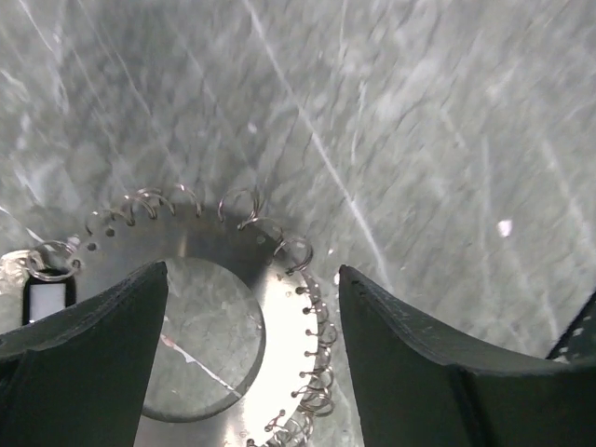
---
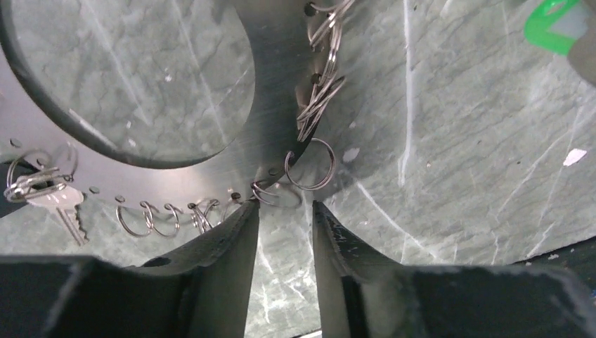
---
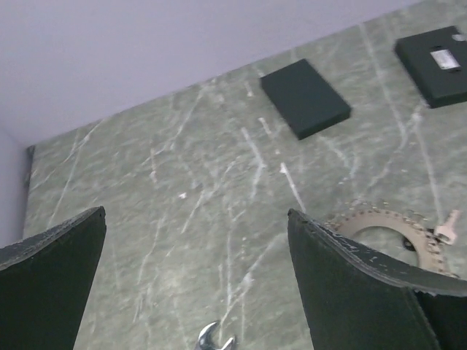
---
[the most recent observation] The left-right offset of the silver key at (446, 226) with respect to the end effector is 32 cm to the right.
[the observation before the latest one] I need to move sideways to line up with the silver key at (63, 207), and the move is 11 cm to the left.
